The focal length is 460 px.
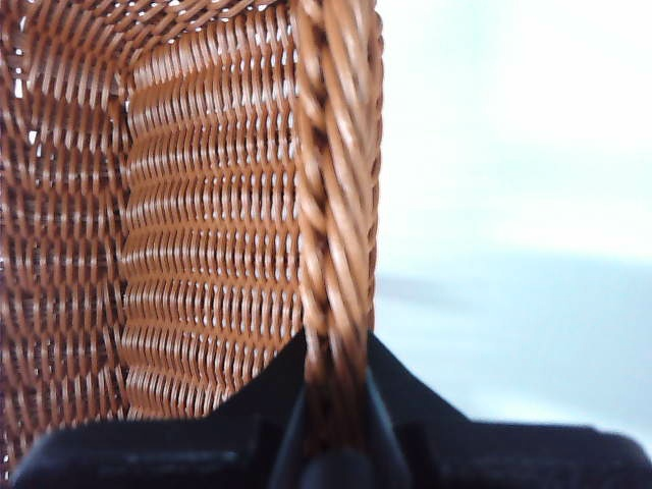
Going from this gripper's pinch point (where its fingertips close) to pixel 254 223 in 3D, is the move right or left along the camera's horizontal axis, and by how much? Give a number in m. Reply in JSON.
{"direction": "left", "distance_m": 0.033}

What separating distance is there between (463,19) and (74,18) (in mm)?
199

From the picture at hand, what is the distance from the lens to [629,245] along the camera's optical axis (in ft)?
0.674

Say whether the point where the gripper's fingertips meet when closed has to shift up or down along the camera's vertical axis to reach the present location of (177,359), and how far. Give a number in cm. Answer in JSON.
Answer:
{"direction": "down", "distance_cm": 2.6}

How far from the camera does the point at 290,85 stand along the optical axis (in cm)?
17.7

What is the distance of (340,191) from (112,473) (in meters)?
0.063

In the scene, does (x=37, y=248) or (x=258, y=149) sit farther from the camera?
(x=37, y=248)

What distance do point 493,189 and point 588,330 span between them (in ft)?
0.261

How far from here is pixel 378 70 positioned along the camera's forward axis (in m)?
0.100

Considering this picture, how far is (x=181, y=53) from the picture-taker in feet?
0.698

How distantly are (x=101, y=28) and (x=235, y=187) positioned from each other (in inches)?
4.01

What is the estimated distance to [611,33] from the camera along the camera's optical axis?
22.5 cm

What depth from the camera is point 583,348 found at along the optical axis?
0.205m

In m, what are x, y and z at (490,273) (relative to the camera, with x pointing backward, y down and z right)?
(-0.229, 0.015, 0.078)

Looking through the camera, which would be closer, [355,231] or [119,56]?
[355,231]

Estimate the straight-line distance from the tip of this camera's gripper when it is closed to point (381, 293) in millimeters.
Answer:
121

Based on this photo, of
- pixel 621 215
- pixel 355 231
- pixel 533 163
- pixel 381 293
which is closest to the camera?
pixel 355 231

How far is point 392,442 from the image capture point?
0.071 meters

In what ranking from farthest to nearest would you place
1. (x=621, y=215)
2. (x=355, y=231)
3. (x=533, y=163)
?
(x=533, y=163), (x=621, y=215), (x=355, y=231)

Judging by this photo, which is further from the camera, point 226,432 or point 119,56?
point 119,56

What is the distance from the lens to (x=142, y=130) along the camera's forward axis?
0.232 metres

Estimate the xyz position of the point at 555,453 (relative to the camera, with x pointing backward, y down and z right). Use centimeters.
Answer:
(-6.4, 2.9, 3.0)

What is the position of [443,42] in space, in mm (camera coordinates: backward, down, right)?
(-265, -116, 63)

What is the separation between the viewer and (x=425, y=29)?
27.2 cm

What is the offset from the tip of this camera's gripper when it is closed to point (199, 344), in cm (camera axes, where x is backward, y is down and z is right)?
(-6.9, 1.9, -5.9)

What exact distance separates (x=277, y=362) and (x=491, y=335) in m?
0.155

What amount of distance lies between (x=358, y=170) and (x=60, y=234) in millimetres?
189
